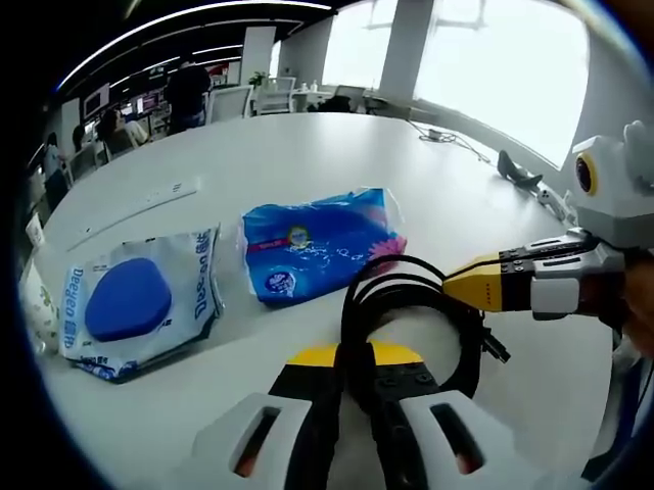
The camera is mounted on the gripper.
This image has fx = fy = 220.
how far away is the white tabletop at column 307, row 154 from the camera in this shot
Reply in plain English.
Roughly 36.2 cm.

how far away is the blue tissue pack at column 317, row 243 from the camera in this shot
Reply in plain English.
Roughly 17.7 cm.

how far away is the surface at column 326, row 197 from the camera in this shot
Reply in plain English.
Roughly 25.7 cm.

how far away is the surface at column 247, row 223 from the camera in this shot
Reply in plain English.
Roughly 13.6 cm.

how far away is the surface at column 520, row 342 from the camera in this shot
Reply in plain English.
Roughly 13.8 cm.

how far away is the surface at column 399, row 327 from the camera in this shot
Reply in plain English.
Roughly 14.6 cm.

What's the distance to the surface at column 330, row 267 from the camera position? Reply in plain English.
Close to 16.7 cm.

Measure the blue tissue pack at column 317, row 243 to the white tabletop at column 307, row 154, straight line. Reply in plain English.
approx 25.6 cm

